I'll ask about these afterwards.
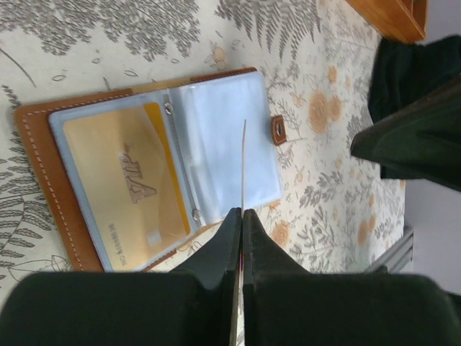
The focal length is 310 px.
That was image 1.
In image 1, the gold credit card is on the left.
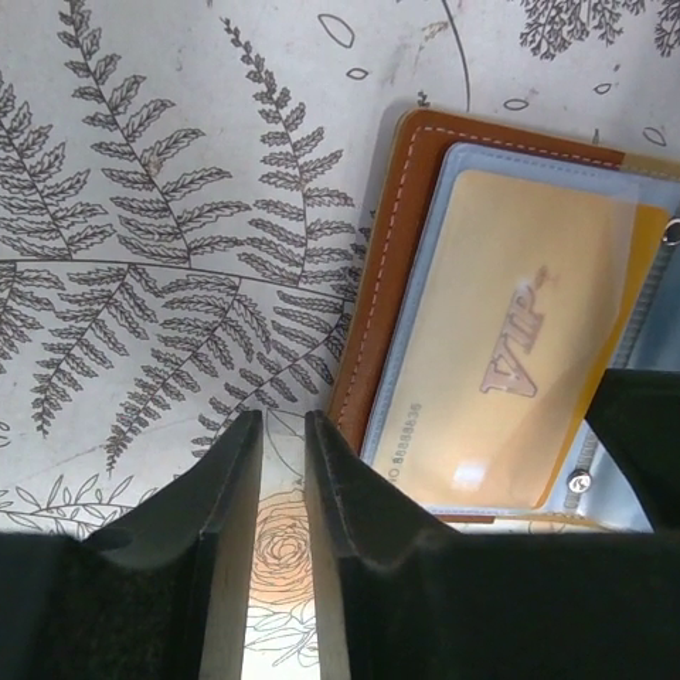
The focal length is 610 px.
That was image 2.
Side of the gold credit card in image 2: right.
